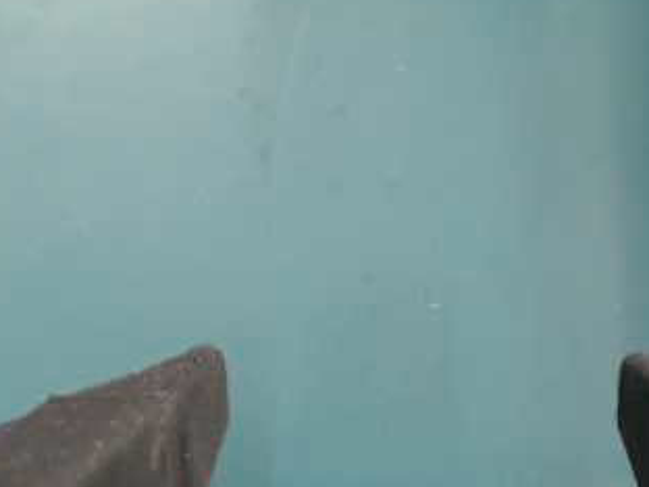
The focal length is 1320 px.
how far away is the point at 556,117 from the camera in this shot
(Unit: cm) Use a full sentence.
From the lens, the point at 556,117 is about 25.9 cm away.

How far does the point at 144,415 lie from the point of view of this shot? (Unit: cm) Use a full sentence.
The point at 144,415 has a depth from the camera of 14.1 cm.

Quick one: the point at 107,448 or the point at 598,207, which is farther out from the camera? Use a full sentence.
Looking at the point at 598,207 and the point at 107,448, the one further back is the point at 598,207.

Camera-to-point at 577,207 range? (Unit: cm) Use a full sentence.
The point at 577,207 is at a depth of 25.0 cm.

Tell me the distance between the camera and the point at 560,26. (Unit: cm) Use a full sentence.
As far as I can tell, the point at 560,26 is 26.9 cm from the camera.

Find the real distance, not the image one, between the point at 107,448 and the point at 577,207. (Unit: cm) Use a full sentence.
The distance from the point at 107,448 to the point at 577,207 is 14.2 cm.

